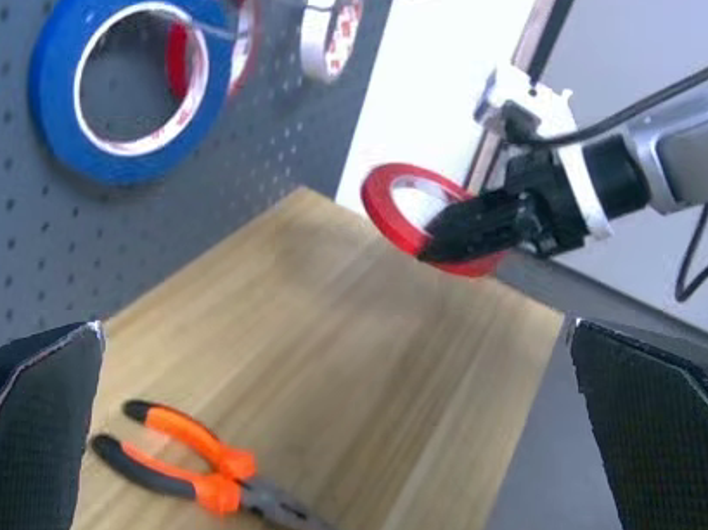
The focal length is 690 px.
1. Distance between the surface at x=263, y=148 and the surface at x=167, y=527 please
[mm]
335 mm
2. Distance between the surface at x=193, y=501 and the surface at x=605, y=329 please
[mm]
329 mm
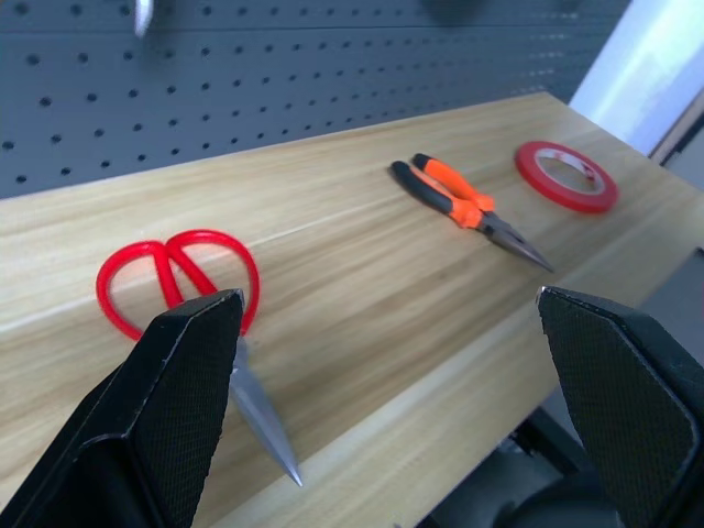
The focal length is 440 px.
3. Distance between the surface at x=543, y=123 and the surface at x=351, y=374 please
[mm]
482 mm
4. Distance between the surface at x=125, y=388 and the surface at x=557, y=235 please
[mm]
408 mm
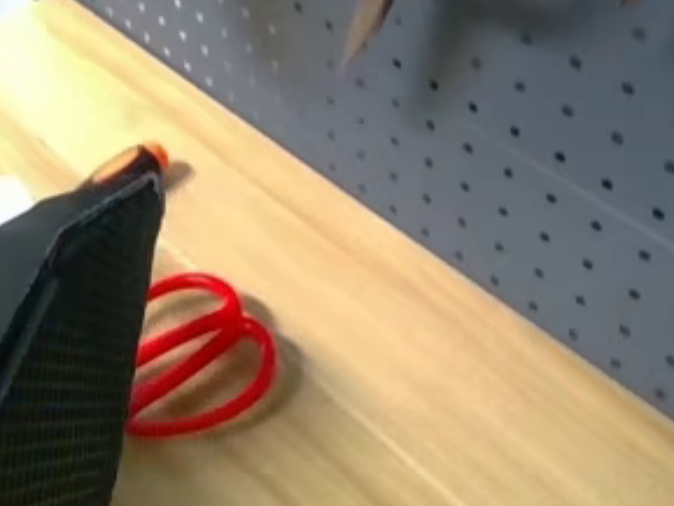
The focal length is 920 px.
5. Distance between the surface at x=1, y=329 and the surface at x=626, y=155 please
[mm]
353 mm
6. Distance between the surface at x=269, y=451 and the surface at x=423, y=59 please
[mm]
201 mm
